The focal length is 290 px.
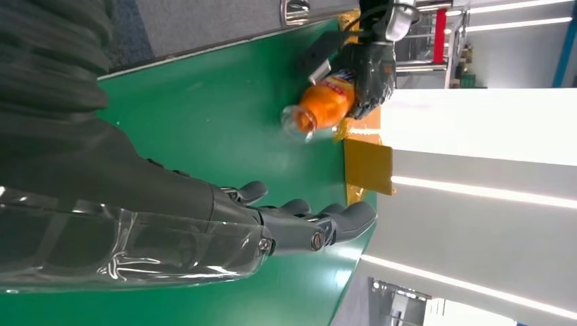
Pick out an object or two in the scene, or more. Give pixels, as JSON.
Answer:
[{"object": "bottle", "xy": [326, 104]}]

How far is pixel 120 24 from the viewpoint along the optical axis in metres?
0.824

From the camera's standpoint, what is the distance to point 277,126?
0.392m

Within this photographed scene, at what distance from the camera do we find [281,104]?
1.290ft

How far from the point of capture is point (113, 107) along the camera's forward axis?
214 mm
